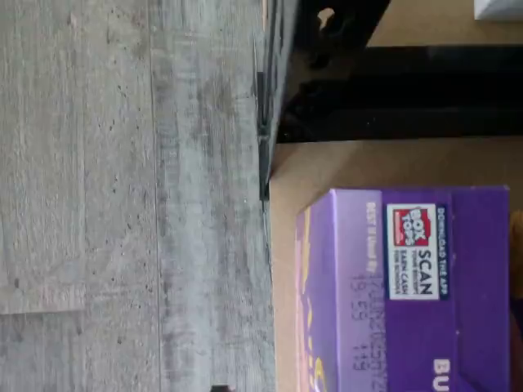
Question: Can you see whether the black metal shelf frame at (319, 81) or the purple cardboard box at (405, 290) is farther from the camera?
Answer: The black metal shelf frame

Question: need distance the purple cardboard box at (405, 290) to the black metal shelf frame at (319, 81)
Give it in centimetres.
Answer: 14 cm

